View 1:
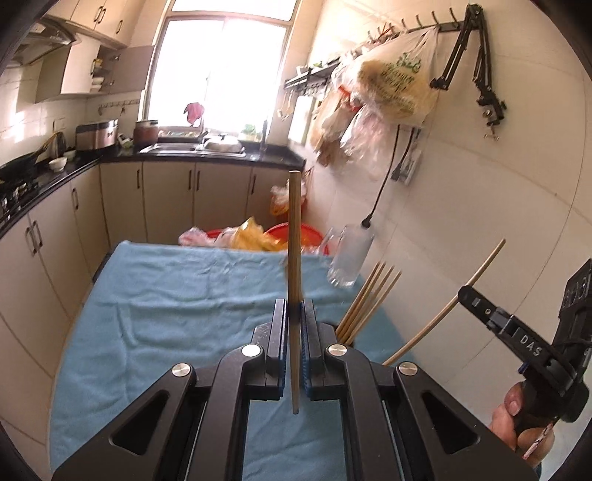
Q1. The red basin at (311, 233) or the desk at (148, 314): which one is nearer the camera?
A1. The desk.

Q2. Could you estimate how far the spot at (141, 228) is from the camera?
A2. 136.6cm.

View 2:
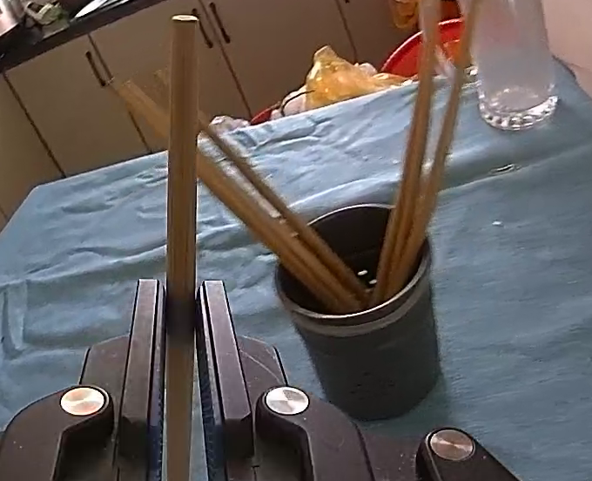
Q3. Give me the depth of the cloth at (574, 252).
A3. 34.3cm.

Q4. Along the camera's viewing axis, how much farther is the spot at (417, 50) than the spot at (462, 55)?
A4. 73.0cm.

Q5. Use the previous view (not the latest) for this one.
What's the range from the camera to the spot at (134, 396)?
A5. 22.2cm.

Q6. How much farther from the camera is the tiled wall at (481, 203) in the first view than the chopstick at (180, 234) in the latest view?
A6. 27.0cm.

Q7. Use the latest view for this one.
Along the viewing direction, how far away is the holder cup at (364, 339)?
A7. 24.9cm.

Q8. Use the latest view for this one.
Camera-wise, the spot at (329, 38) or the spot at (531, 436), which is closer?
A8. The spot at (531, 436).

